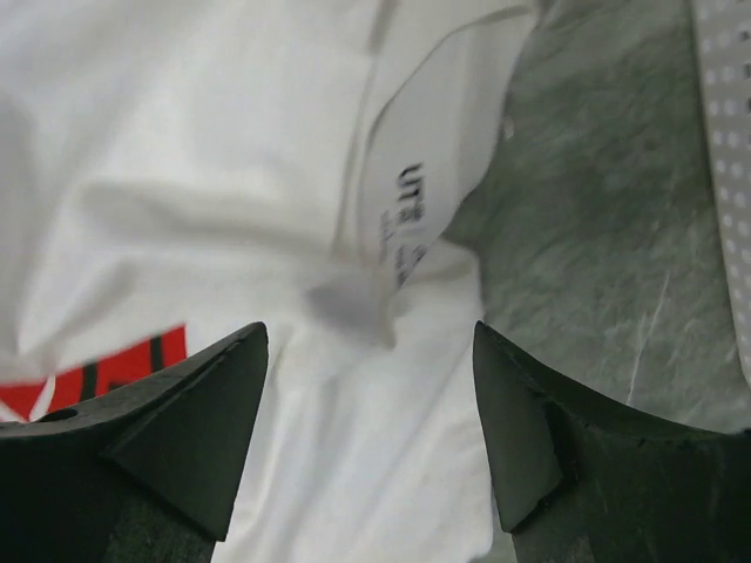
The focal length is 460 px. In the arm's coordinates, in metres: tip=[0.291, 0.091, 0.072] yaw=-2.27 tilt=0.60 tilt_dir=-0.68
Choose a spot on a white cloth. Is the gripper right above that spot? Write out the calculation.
White cloth: pixel (200, 157)
Where the gripper would land: (376, 285)
Offset right in the picture: about -0.073 m
Offset up in the picture: about 0.056 m
Picture right, in the arm's axes = (cos(yaw), sin(yaw)) = (cos(-2.27), sin(-2.27)) = (-0.644, -0.765)
Picture up, in the arm's axes = (-sin(yaw), cos(yaw)) = (0.765, -0.644)
Move = offset right * picture right + offset up * picture up = -0.073 * (-0.644, -0.765) + 0.056 * (0.765, -0.644) = (0.090, 0.020) m
Goal = tip + move = (0.291, 0.091) + (0.090, 0.020) = (0.381, 0.111) m
Distance to move = sqrt(0.090^2 + 0.020^2) = 0.092 m
Lined up (within 0.02 m)? 0.092 >= 0.02, so no
